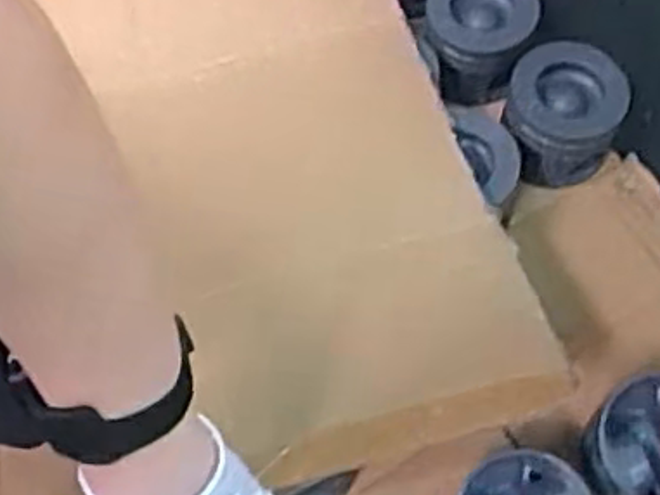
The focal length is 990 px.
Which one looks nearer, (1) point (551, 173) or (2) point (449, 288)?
(2) point (449, 288)

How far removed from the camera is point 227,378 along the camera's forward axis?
2.007 ft

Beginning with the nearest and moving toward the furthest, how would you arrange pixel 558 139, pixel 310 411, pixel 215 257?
pixel 310 411
pixel 215 257
pixel 558 139

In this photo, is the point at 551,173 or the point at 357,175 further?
the point at 551,173

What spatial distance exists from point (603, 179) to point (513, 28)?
0.453ft

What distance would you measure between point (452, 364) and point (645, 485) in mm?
146

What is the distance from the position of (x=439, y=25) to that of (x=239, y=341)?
1.041 ft

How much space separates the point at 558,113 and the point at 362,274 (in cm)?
21.0

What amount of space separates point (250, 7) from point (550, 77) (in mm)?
234

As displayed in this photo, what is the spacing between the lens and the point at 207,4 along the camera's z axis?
767mm

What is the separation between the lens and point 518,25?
2.550 ft

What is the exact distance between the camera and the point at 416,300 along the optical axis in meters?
0.637

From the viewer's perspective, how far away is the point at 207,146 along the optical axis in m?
0.713

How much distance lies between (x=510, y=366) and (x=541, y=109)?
23.4cm

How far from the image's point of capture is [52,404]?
38.7 cm

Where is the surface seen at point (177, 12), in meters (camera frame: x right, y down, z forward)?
(-0.117, -0.180, 0.764)

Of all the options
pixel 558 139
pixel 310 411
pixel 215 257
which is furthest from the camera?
pixel 558 139

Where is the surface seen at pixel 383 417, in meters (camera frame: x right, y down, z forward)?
(0.032, 0.101, 0.586)

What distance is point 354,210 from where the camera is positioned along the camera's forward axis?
67.9 centimetres

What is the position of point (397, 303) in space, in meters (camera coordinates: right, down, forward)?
(0.043, 0.036, 0.636)

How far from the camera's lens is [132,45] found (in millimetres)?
747

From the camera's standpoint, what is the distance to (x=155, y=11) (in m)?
0.765

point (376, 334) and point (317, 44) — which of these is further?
point (317, 44)
